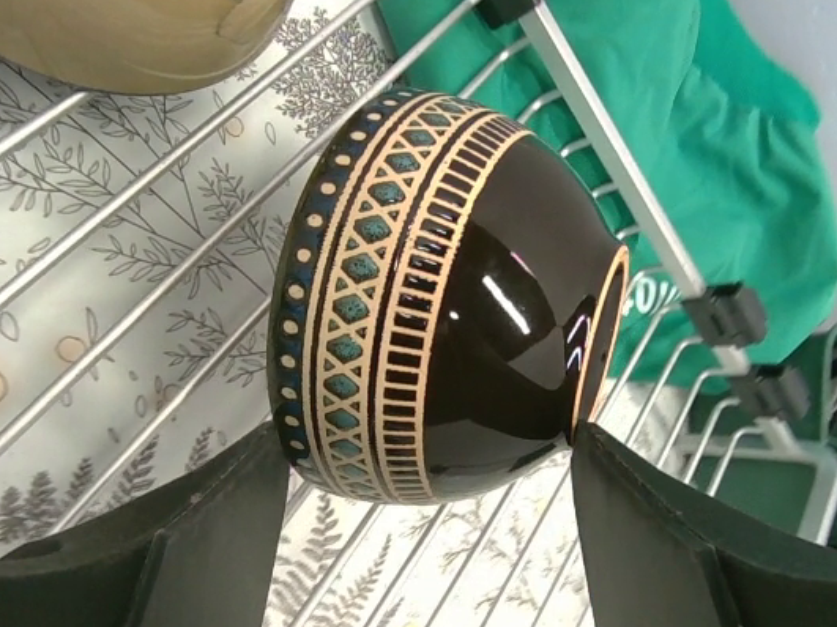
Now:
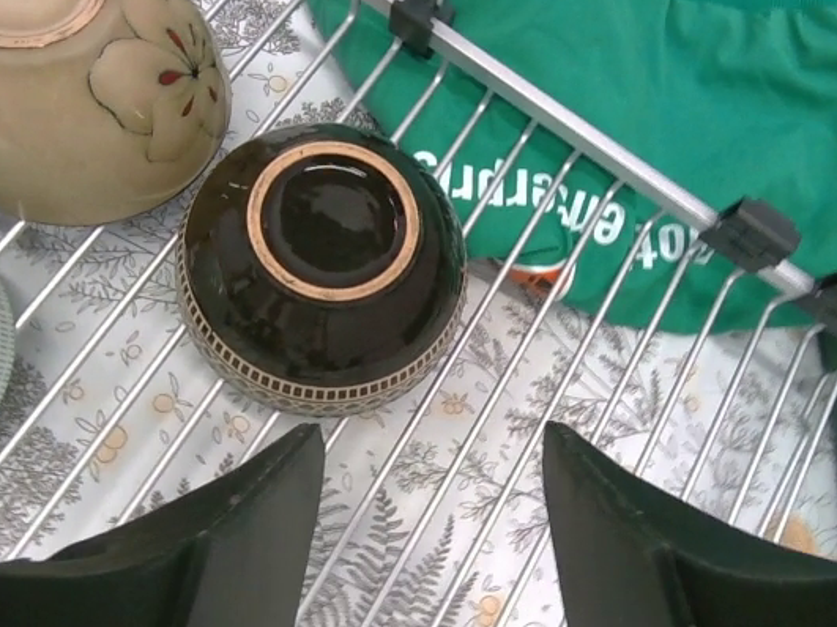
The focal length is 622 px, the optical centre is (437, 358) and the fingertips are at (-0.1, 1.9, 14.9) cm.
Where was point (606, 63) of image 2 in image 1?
[653, 107]
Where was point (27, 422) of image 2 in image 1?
out of view
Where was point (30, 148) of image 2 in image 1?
out of view
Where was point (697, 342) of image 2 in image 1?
[617, 385]
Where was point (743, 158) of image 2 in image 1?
[700, 230]
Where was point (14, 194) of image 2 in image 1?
out of view
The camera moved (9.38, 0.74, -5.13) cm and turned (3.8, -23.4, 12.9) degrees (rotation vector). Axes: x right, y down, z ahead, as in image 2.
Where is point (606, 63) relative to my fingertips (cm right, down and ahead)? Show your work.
Match in image 1: (653, 107)
Lens distortion: small
With the camera's turn undone = (653, 107) rotated by (-3.8, 23.4, -12.9) degrees = (911, 16)
Disparity in x = 911 - 606 = 305 px
Pixels from centre = 911 - 437 = 474 px
Depth = (focal length × move right - pixels from centre × move ahead) / disparity = (622 × 9.38 - 474 × (-5.13)) / 305 = (5834.36 - (-2431.62)) / 305 = 8265.98 / 305 = 27.1 cm
Right of the camera ≈ 7.4 cm
Down from the camera ≈ -13.0 cm
Offset = (right, down, depth) - fingertips = (7.4, -13.0, 27.1) - (-0.1, 1.9, 14.9) = (7.5, -14.9, 12.2) cm
Between the fingers? no
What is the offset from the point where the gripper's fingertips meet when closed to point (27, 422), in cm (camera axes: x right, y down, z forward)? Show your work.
Match in image 1: out of view, so can't triangulate
Depth ≈ 24.2 cm
Right of the camera ≈ -16.2 cm
Down from the camera ≈ 2.6 cm
Offset = (right, down, depth) - fingertips = (-16.2, 2.6, 24.2) - (-0.1, 1.9, 14.9) = (-16.1, 0.7, 9.3) cm
Between the fingers? no
